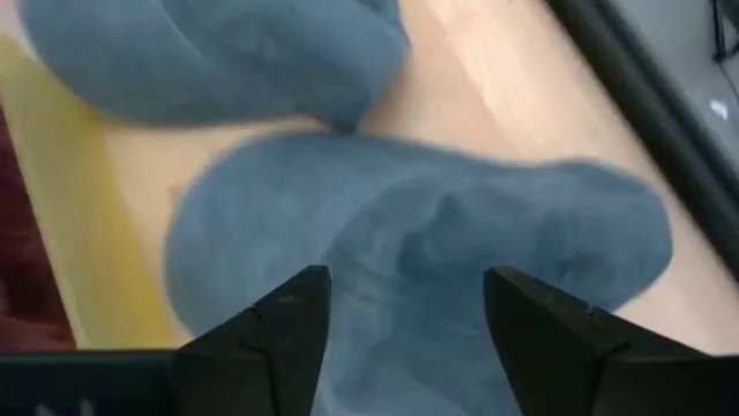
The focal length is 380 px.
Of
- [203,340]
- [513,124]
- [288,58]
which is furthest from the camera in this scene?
[513,124]

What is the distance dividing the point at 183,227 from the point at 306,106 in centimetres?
8.8

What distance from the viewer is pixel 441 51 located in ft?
0.750

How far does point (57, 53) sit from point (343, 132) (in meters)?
0.154

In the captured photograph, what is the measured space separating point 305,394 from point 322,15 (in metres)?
0.161

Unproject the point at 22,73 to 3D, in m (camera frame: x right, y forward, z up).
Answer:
(-0.170, 0.180, 0.066)

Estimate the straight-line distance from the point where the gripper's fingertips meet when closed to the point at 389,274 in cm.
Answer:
4.0

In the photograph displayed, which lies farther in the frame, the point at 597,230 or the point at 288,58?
the point at 288,58

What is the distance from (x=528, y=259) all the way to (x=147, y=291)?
0.195m

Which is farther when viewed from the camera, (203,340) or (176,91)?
(176,91)

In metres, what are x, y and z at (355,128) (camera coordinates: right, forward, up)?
(-0.009, 0.209, 0.045)

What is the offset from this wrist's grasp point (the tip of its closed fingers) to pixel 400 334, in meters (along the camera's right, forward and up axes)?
(0.001, 0.036, -0.030)

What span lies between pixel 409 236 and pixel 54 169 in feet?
0.561

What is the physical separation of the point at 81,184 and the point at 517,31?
262 millimetres

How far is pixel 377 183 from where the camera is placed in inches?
6.80

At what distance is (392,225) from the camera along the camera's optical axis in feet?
0.509

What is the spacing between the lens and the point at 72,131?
0.200 meters

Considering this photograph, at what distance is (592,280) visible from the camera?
15.1cm

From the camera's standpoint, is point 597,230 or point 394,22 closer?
point 597,230

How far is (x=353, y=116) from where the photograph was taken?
196 mm

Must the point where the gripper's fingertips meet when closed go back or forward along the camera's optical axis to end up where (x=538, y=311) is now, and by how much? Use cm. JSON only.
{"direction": "back", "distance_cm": 3.4}

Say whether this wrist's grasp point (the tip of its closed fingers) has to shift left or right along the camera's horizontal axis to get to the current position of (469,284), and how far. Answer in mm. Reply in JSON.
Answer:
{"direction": "right", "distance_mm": 30}

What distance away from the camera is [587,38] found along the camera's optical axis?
0.218 m

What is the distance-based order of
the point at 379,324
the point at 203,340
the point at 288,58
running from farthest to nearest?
the point at 288,58
the point at 379,324
the point at 203,340

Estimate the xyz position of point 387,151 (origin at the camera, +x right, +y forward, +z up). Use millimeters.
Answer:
(9, 197, 30)

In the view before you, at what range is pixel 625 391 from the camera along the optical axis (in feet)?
0.178

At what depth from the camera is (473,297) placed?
6.05 inches
